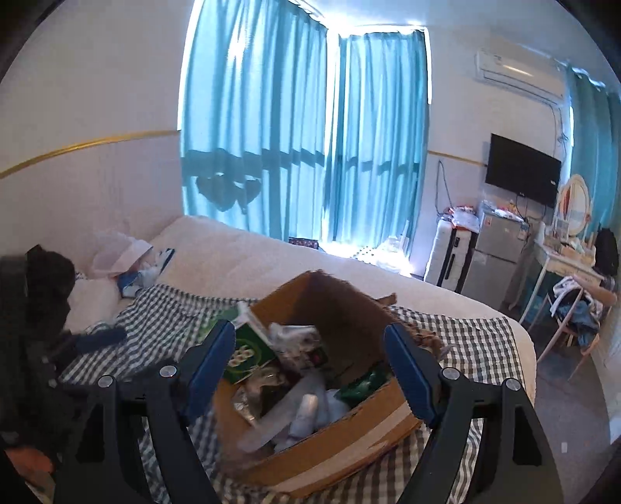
**Question:** How far is the white bottle at (306, 410) from me, looking through this camera? Tell me briefly.
**Answer:** Somewhere near 9.9 inches.

**Question:** How much deeper does the fridge at (493, 255) sit in the image than the green packet at (365, 383)? Answer in a sentence.
**Answer:** The gap is 42.5 inches.

**Question:** If you measured from the camera, would the green carton at (248, 349) or the surface at (303, 114) be closer? Answer in a sentence.
**Answer:** I'd say the green carton at (248, 349).

**Question:** Please tell me whether the checked cloth at (466, 330) or the white bed at (252, 255) is farther from the camera. Answer in a sentence.
**Answer:** It's the white bed.

